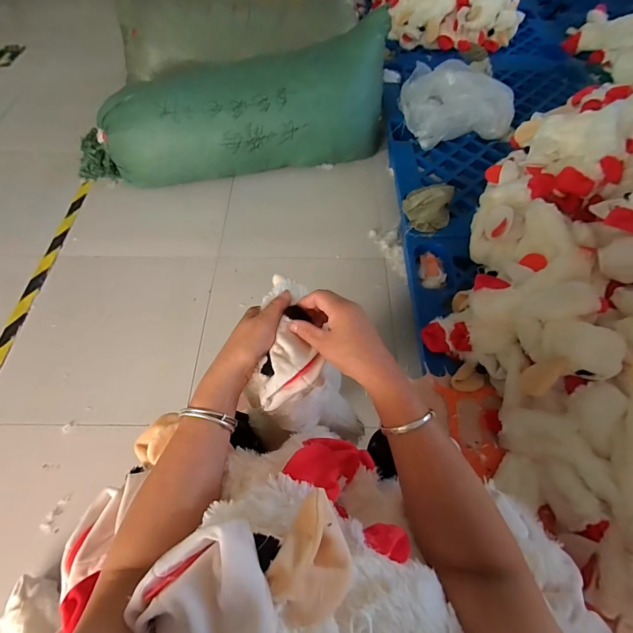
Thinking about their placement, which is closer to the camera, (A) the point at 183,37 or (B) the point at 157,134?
(B) the point at 157,134

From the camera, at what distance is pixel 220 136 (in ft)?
4.277

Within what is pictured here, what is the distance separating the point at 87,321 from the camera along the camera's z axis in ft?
3.723

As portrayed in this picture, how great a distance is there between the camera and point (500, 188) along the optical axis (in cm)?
111.2

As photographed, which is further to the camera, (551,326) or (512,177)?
(512,177)

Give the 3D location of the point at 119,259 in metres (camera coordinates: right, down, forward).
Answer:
(-0.682, -0.197, 1.243)

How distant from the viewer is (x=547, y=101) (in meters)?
1.649

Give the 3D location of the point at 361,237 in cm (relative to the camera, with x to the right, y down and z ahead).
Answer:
(16.7, -29.0, 132.5)

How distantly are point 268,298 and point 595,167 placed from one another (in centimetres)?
103.8

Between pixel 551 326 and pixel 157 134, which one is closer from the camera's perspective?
pixel 551 326

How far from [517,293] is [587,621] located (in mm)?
623

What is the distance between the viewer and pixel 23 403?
996mm

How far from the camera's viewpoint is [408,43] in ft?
6.139

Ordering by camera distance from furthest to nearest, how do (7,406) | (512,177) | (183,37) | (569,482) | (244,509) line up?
(183,37), (512,177), (7,406), (569,482), (244,509)

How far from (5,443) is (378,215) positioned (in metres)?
1.354

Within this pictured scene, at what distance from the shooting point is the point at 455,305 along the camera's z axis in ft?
3.394

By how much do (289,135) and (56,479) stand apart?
129.6 cm

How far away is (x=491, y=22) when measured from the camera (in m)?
1.832

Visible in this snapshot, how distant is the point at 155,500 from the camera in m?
0.350

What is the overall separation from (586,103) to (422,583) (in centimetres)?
160.1

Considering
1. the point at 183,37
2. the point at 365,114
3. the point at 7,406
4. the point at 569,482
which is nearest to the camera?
the point at 569,482

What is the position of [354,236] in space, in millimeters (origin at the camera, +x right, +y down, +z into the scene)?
(142, -295, 1329)
